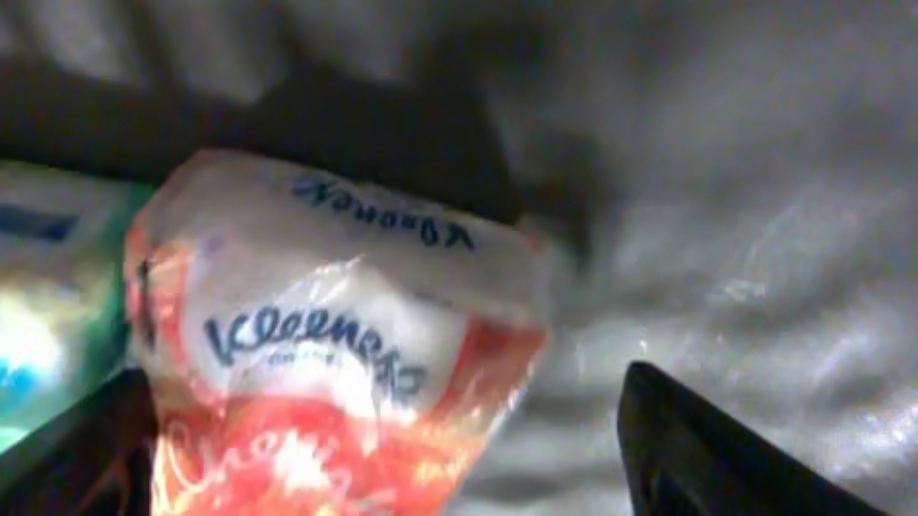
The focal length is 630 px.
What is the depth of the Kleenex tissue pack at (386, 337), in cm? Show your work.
Actual size ≈ 5.4 cm
Edge pixels: (136, 337), (548, 337)
Size in pixels = 548 - 136 = 412 px
Distance = focal length * actual size / size in pixels = 630 * 5.4 / 412 = 8.3 cm
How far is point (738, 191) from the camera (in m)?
0.088
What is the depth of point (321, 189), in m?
0.085
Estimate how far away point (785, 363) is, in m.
0.105
